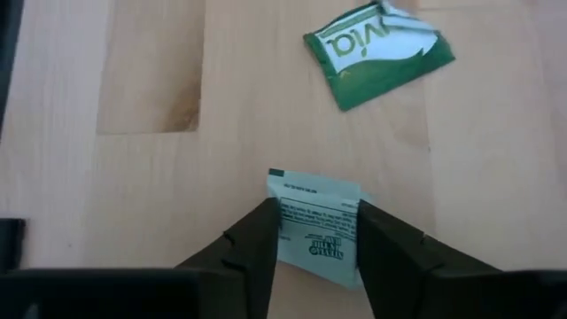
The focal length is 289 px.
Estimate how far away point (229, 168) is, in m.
0.096
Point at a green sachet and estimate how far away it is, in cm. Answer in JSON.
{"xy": [377, 49], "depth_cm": 10.2}
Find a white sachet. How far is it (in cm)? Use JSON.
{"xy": [315, 217], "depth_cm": 9.2}
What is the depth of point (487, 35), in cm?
10.3
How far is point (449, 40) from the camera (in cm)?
10.2
